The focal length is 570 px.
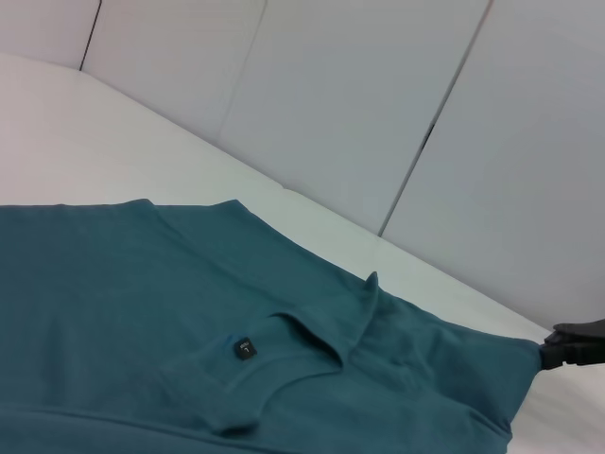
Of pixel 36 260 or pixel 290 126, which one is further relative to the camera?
pixel 290 126

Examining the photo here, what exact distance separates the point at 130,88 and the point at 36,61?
0.608 ft

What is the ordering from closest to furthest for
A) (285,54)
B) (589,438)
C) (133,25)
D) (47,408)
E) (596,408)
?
(47,408), (589,438), (596,408), (285,54), (133,25)

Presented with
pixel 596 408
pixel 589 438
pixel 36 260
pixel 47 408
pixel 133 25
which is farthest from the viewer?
pixel 133 25

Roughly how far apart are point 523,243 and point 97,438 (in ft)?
2.451

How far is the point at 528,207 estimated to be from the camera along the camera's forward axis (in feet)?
2.882

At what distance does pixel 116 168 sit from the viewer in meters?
0.740

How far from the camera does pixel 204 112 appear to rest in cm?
115.6

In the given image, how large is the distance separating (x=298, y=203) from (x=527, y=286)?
1.252ft

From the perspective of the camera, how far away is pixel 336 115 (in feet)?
3.334

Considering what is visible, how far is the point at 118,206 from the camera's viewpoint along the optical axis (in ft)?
1.984

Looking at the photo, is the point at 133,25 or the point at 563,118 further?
the point at 133,25

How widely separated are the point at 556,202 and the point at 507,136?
12.3cm

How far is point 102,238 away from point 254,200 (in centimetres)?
37.7

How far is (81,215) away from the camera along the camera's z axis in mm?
546

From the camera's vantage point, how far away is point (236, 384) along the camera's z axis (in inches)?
15.34

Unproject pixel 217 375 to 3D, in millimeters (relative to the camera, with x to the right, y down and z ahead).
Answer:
(-53, 98, 391)

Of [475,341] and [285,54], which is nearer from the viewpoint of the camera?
[475,341]

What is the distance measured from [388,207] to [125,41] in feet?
2.230

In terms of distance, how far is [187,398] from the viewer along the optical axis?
0.355 meters

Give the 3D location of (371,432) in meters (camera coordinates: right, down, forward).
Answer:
(0.052, 0.141, 0.404)

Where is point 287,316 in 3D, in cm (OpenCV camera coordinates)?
(-0.7, 7.5, 50.1)

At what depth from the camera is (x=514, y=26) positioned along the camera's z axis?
2.839ft
